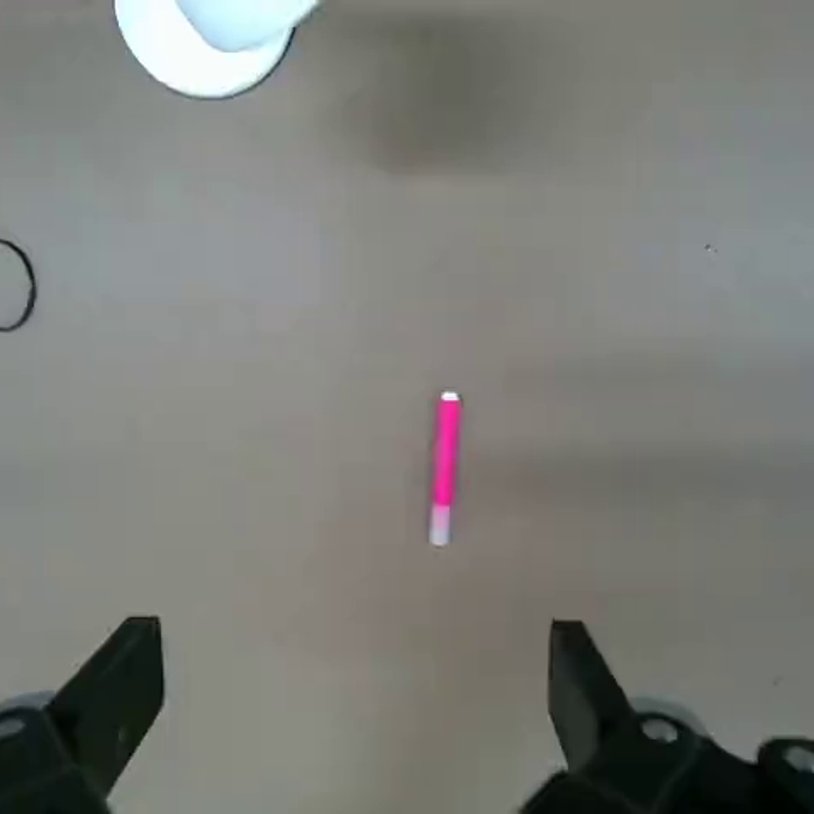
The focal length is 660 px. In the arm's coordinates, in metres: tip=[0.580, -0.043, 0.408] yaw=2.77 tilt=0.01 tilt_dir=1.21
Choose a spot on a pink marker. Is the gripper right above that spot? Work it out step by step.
Pink marker: at (446, 441)
Spot straight below the gripper: (393, 411)
Error right in the image ≈ 0.045 m
Error up in the image ≈ -0.025 m
Image right, in the arm's axes = (cos(yaw), sin(yaw)) = (cos(2.77), sin(2.77)) = (-0.932, 0.363)
Image up, in the arm's axes = (-sin(yaw), cos(yaw)) = (-0.363, -0.932)
Move = error right × image right + error up × image up = 0.045 × (-0.932, 0.363) + (-0.025) × (-0.363, -0.932) = (-0.033, 0.040) m
New position = tip + move = (0.580, -0.043) + (-0.033, 0.040) = (0.547, -0.003) m
Length of the move = √((-0.033)² + 0.040²) = 0.052 m
Lined up (within 0.02 m)? 0.052 ≥ 0.02, so no
